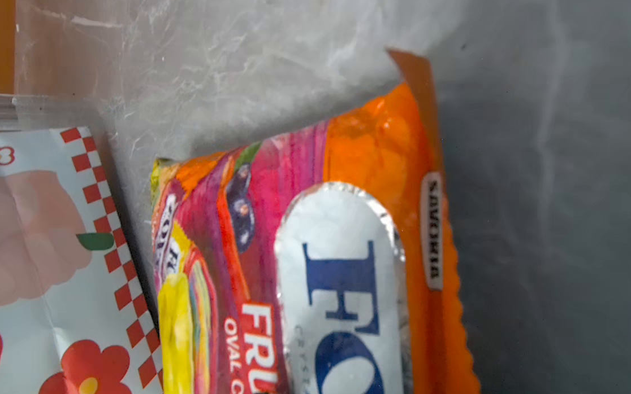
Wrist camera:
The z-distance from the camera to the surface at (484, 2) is 77 mm.
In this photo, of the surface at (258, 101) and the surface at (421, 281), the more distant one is the surface at (258, 101).
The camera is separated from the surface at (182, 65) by 192 mm.
